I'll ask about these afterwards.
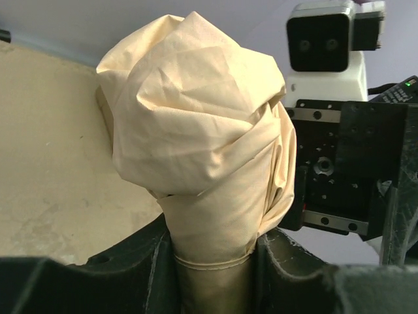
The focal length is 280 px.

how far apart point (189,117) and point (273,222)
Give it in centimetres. 4.9
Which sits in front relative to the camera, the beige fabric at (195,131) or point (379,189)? beige fabric at (195,131)
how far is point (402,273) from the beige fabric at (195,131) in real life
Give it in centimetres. 5.3
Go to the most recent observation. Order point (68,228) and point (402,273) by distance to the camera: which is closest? point (402,273)
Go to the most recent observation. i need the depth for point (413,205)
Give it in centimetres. 14.2
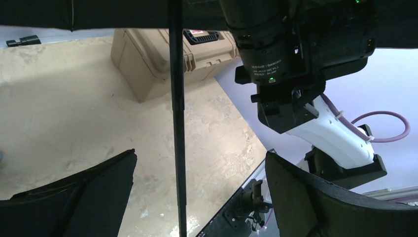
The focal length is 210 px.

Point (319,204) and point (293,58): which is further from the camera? point (293,58)
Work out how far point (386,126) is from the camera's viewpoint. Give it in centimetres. 63.6
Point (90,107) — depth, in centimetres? 59.7
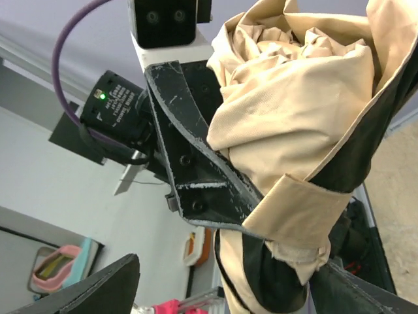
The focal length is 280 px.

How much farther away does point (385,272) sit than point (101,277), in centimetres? 35.8
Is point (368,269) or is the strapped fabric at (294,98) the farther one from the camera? point (368,269)
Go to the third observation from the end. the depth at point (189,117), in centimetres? 7.2
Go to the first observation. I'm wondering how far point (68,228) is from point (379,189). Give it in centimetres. 50.9
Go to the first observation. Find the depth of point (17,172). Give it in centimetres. 50.4
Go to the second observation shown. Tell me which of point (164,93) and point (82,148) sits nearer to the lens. point (82,148)
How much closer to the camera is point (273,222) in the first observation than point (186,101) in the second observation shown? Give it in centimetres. 70.6
